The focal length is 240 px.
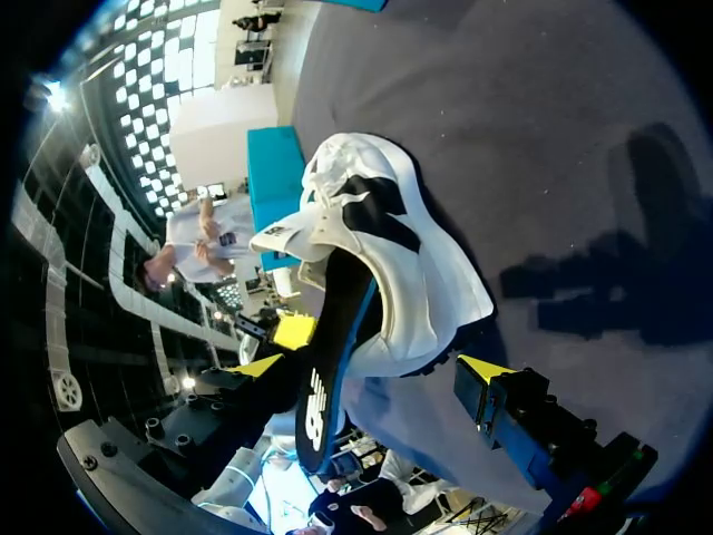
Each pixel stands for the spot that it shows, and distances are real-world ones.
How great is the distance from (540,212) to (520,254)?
0.113ft

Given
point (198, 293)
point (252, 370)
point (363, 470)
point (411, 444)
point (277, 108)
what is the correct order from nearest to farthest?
point (252, 370) → point (411, 444) → point (363, 470) → point (277, 108) → point (198, 293)

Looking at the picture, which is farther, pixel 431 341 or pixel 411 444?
pixel 411 444

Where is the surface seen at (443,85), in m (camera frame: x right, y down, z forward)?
(0.061, -0.161, 0.145)

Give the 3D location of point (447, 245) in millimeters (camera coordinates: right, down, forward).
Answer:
(62, -23, 186)

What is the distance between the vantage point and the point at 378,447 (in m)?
3.033

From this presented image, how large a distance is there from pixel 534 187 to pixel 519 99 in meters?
0.063

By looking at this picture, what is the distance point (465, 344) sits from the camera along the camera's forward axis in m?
0.210

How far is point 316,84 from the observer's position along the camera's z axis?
361 mm

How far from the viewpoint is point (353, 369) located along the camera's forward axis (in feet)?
0.484

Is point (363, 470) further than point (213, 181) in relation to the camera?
No

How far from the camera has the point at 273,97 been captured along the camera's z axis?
13.710 feet

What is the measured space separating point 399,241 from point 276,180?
43.4 centimetres

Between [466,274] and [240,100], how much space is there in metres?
6.356

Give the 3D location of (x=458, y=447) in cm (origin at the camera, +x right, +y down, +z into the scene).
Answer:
(12.0, 24.2, 24.5)

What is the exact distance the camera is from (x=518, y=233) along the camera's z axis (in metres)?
0.138

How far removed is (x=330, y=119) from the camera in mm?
345

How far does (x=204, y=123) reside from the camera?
345.2 cm

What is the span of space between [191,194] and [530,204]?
284.10 inches

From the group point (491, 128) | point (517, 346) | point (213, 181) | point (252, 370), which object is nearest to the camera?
point (252, 370)

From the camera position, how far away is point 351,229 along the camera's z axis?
0.558ft

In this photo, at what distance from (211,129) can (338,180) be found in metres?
5.958

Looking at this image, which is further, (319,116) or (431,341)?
(319,116)
